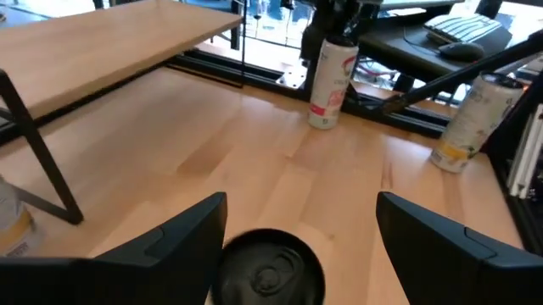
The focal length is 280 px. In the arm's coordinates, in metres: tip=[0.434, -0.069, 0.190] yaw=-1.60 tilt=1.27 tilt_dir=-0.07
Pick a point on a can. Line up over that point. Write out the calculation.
Can: at (496, 91)
Spot straight below the gripper: below the image
Error right in the image ≈ 0.298 m
Error up in the image ≈ 0.270 m
Image right, in the arm's axes = (cos(yaw), sin(yaw)) = (cos(-1.60), sin(-1.60)) = (-0.029, -1.000)
Image up, in the arm's axes = (-sin(yaw), cos(yaw)) = (1.000, -0.029)
Move = error right · image right + error up · image up = 0.298 · (-0.029, -1.000) + 0.270 · (1.000, -0.029) = (0.261, -0.306) m
Target = tip + move = (0.434, -0.069) + (0.261, -0.306) = (0.695, -0.375) m
Distance to move = √(0.261² + (-0.306)²) = 0.402 m
Lined up before the move (within 0.02 m)? 0.402 ≥ 0.02, so no
